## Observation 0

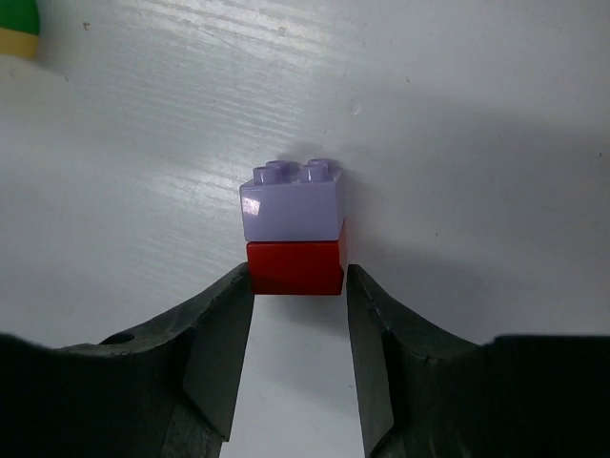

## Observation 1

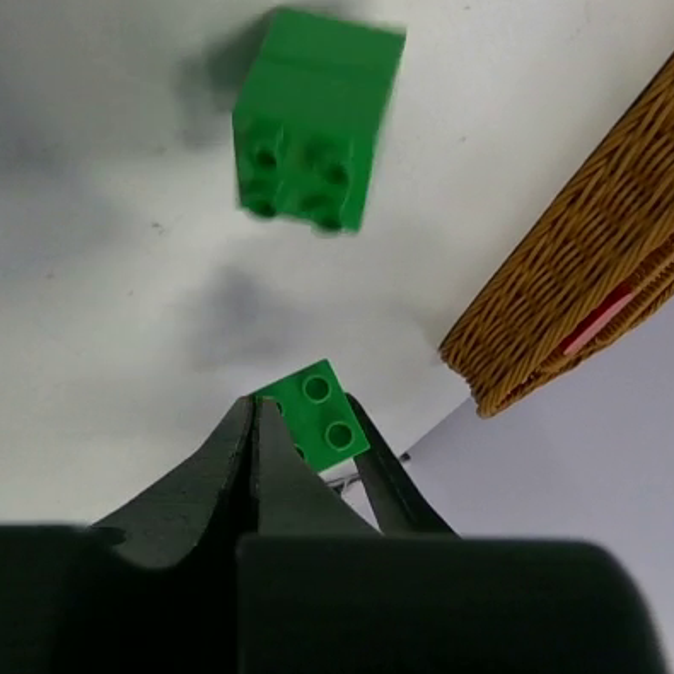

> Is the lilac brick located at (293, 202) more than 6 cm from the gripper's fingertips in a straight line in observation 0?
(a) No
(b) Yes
(a)
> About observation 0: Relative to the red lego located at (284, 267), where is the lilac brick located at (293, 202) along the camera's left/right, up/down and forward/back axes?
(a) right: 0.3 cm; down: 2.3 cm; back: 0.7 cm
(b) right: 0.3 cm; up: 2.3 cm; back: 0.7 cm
(b)
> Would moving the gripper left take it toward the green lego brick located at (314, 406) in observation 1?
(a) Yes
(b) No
(b)
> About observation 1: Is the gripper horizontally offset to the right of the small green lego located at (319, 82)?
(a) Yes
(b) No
(b)
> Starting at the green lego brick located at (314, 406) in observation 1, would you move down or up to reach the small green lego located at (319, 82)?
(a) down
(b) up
(b)
